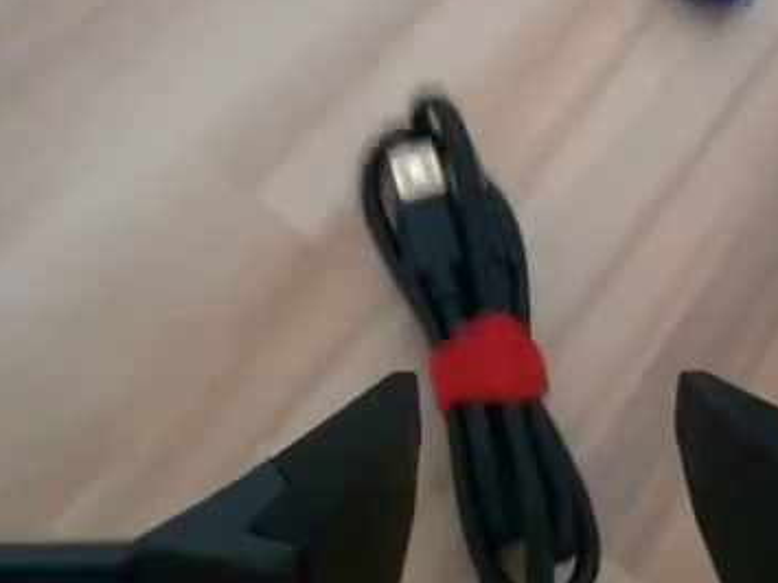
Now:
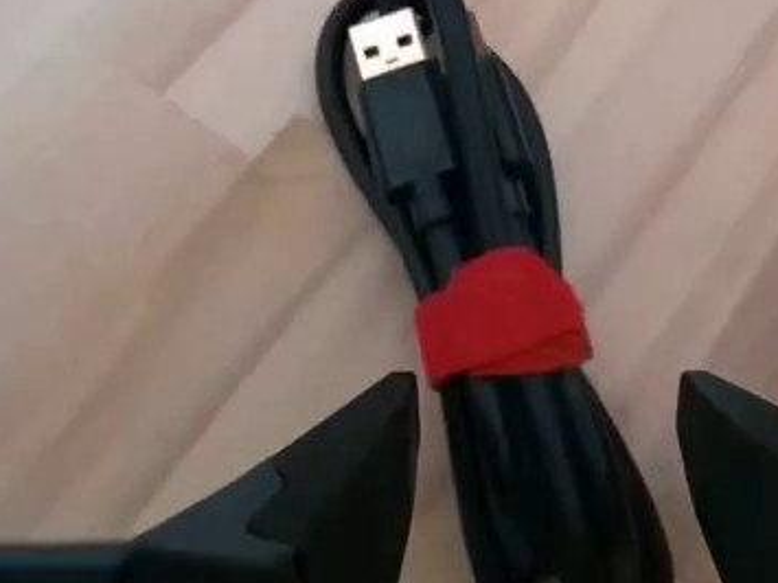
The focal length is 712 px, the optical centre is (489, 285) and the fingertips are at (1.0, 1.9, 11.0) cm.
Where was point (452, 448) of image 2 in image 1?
[452, 453]
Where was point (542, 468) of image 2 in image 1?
[516, 468]
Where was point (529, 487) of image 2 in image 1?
[502, 474]
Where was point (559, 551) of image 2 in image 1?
[526, 522]
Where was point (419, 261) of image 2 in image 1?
[433, 321]
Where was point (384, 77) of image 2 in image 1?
[413, 193]
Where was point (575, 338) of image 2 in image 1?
[538, 380]
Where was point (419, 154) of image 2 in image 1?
[437, 248]
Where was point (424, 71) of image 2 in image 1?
[441, 190]
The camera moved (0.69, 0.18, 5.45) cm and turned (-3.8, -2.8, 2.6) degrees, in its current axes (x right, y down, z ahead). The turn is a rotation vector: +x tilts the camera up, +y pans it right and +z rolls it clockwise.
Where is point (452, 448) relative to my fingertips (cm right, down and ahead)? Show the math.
Match in image 1: (452, 453)
Lens distortion: small
With the camera's turn undone = (452, 453) rotated by (3.8, 2.8, -2.6) degrees = (494, 404)
Disparity in y = 404 - 448 = -44 px
Pixels from centre = 404 - 285 = 119 px
Depth = (focal length * move down - pixels from centre * move ahead) / disparity = (712 * 0.18 - 119 * 5.45) / (-44) = (128.16 - 648.55) / (-44) = -520.39 / (-44) = 11.8 cm
Right of the camera = (x - centre x) * depth / focal length = (452 - 489) * 11.8 / 712 = -0.6 cm
Down from the camera = (y - centre y) * depth / focal length = (448 - 285) * 11.8 / 712 = 2.7 cm
Offset = (right, down, depth) - fingertips = (-0.6, 2.7, 11.8) - (1.0, 1.9, 11.0) = (-1.6, 0.8, 0.8) cm
Between the fingers? maybe
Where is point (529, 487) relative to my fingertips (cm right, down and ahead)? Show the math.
Match in image 1: (502, 474)
Lens distortion: small
With the camera's turn undone = (502, 474) rotated by (3.8, 2.8, -2.6) degrees = (544, 423)
Disparity in y = 423 - 487 = -64 px
Pixels from centre = 423 - 285 = 138 px
Depth = (focal length * move down - pixels from centre * move ahead) / disparity = (712 * 0.18 - 138 * 5.45) / (-64) = (128.16 - 752.1) / (-64) = -623.94 / (-64) = 9.7 cm
Right of the camera = (x - centre x) * depth / focal length = (529 - 489) * 9.7 / 712 = 0.5 cm
Down from the camera = (y - centre y) * depth / focal length = (487 - 285) * 9.7 / 712 = 2.8 cm
Offset = (right, down, depth) - fingertips = (0.5, 2.8, 9.7) - (1.0, 1.9, 11.0) = (-0.5, 0.9, -1.3) cm
Between the fingers? yes
